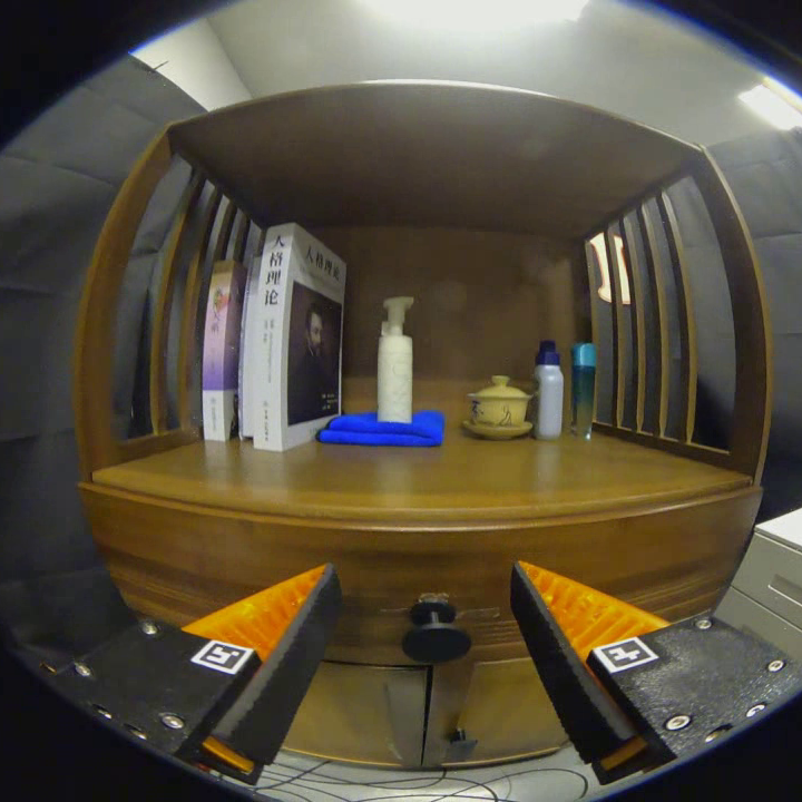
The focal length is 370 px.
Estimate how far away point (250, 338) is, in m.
0.342
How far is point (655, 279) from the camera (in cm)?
34.1
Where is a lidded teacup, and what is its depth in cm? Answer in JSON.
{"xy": [499, 407], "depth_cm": 42.3}
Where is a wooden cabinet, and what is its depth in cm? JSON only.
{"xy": [424, 546], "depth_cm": 18.9}
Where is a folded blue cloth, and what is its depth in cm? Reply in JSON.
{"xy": [382, 429], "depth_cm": 40.3}
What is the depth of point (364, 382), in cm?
53.6
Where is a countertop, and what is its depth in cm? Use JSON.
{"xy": [413, 475], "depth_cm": 28.1}
